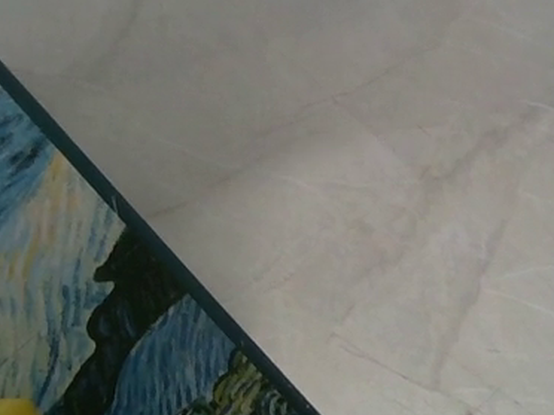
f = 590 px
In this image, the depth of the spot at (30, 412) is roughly 9 centimetres.
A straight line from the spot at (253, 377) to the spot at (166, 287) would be 2 centimetres long.
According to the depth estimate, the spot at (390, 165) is 19 centimetres from the camera.
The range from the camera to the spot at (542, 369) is 20 centimetres.
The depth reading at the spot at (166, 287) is 10 centimetres.
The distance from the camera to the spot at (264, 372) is 10 centimetres.
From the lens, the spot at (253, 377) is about 10 centimetres away.
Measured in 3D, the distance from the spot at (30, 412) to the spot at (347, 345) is 11 centimetres.
